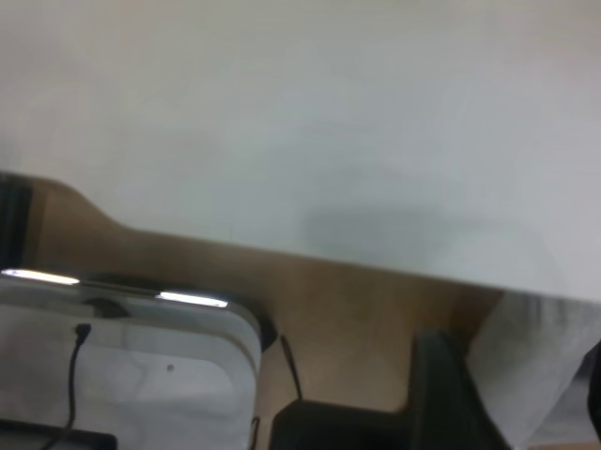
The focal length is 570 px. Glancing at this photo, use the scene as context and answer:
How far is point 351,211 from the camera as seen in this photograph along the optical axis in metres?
0.401

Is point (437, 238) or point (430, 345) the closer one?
point (430, 345)

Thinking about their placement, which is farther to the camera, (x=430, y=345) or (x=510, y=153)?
(x=510, y=153)

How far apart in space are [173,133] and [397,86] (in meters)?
0.159

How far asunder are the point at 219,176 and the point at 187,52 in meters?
0.088

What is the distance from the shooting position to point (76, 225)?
1.307 ft

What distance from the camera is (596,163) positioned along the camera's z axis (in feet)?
1.331

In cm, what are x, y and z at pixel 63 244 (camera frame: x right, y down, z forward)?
(-16.8, 1.0, 41.7)

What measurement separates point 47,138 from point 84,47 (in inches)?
2.64

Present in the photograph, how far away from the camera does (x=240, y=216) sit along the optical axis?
39.8 cm

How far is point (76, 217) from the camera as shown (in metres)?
0.396

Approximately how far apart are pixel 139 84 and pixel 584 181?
0.317m

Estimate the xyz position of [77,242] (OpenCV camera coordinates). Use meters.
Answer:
(-0.157, 0.009, 0.413)

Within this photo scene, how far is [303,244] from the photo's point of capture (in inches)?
15.78

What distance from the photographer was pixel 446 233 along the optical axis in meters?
0.405

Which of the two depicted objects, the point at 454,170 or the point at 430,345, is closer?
the point at 430,345

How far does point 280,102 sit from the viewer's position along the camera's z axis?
39.7cm

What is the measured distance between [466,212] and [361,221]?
7.5 centimetres

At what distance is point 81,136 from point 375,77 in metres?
0.206

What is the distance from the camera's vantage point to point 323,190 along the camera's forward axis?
1.311ft

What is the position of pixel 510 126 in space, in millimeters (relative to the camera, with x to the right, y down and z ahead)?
(151, -73, 403)
